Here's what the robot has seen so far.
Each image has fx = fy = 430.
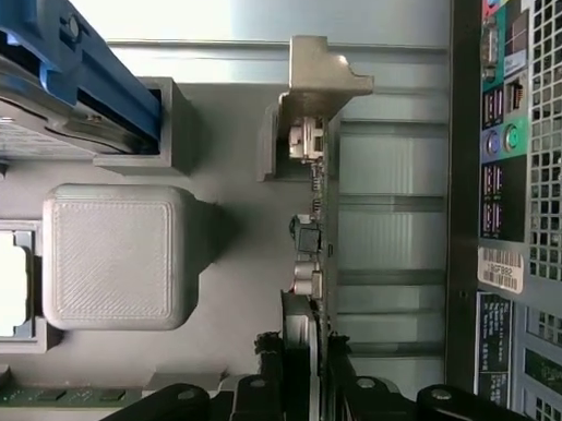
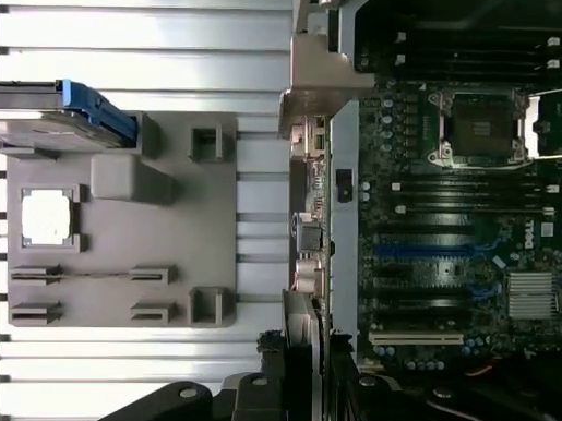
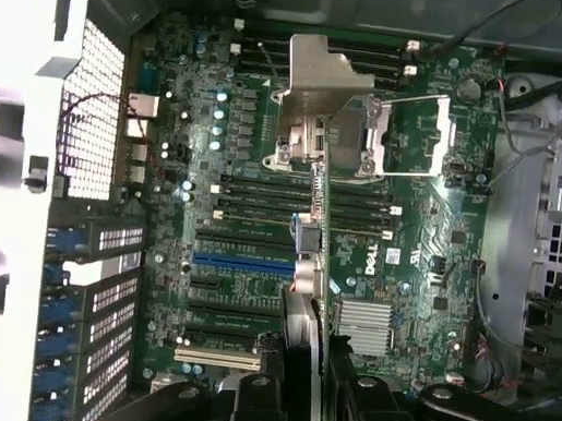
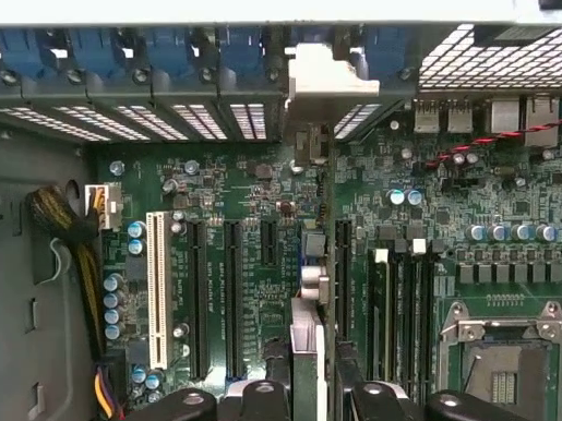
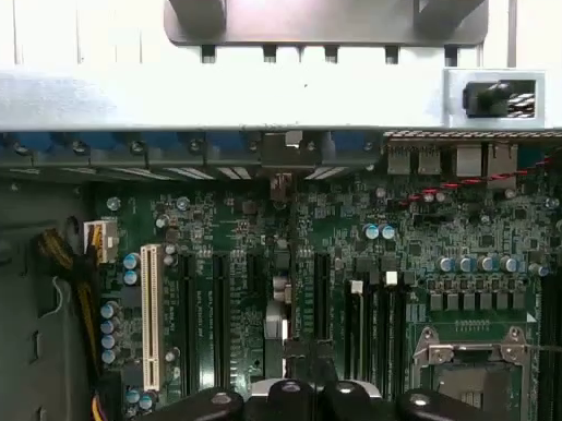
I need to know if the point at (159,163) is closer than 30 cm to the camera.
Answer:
yes
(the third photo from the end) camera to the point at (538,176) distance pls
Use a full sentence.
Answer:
In camera coordinates, the point at (538,176) has a depth of 37.8 cm.
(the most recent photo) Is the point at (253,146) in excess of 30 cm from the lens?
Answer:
no
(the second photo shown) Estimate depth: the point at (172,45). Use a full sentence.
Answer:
Looking through the camera, the point at (172,45) is about 42.0 cm away.
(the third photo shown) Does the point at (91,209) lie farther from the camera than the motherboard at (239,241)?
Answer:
no
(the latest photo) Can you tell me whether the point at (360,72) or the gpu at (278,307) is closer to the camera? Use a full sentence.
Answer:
When the point at (360,72) and the gpu at (278,307) are compared by distance to the camera, the closer is the point at (360,72).
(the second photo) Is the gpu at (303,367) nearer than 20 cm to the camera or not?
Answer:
yes
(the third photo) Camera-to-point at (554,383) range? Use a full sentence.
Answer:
By my estimate, the point at (554,383) is 28.7 cm from the camera.
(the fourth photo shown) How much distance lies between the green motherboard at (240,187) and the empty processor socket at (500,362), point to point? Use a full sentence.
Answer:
The distance of the green motherboard at (240,187) from the empty processor socket at (500,362) is about 18.0 cm.
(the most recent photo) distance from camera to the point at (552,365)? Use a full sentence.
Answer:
The depth at the point at (552,365) is 26.5 cm.
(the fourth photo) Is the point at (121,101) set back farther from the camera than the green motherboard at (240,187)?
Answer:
no
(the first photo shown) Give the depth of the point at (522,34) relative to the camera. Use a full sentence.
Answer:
Seen from the camera, the point at (522,34) lies at a depth of 18.0 cm.
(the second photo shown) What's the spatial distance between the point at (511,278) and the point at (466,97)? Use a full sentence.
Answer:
The 3D distance between the point at (511,278) and the point at (466,97) comes to 17.6 cm.
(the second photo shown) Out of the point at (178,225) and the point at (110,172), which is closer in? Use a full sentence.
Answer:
In the depth comparison of the point at (178,225) and the point at (110,172), the closer one is the point at (110,172).
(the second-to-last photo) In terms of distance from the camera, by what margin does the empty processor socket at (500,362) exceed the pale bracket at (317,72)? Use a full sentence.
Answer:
The empty processor socket at (500,362) is more remote from the camera than the pale bracket at (317,72) by 12.0 cm.
